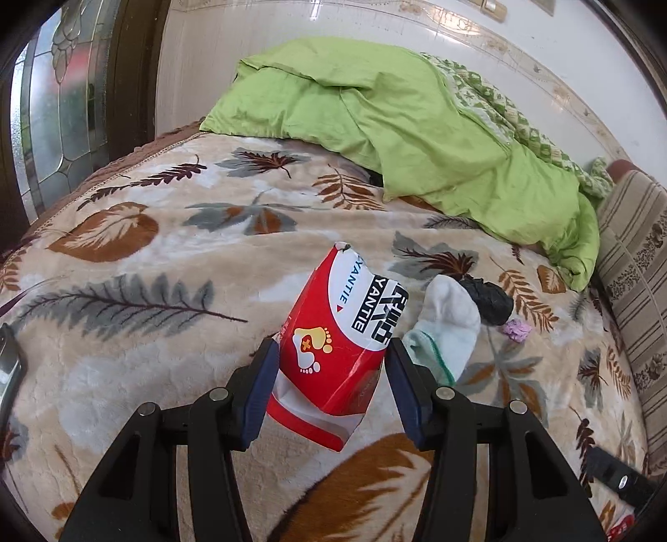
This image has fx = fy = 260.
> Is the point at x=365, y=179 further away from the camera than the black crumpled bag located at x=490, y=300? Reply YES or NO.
YES
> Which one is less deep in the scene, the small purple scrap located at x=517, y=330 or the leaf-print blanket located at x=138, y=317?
leaf-print blanket
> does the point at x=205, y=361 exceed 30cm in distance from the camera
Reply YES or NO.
NO
